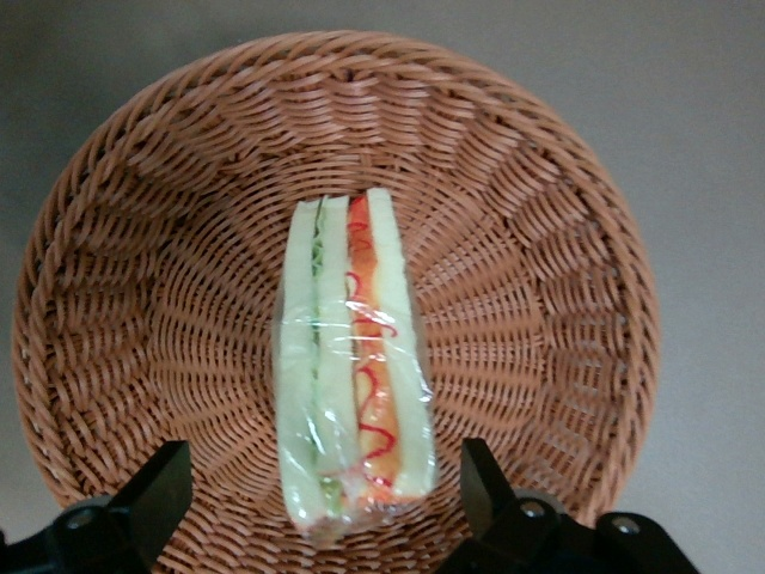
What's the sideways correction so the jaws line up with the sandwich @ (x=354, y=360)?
It's 0.1 cm to the right.
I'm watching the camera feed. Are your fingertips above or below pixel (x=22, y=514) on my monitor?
In the frame, the fingertips are above pixel (x=22, y=514).
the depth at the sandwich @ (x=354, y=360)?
It's 16.3 cm away.
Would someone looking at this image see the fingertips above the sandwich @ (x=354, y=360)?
No.
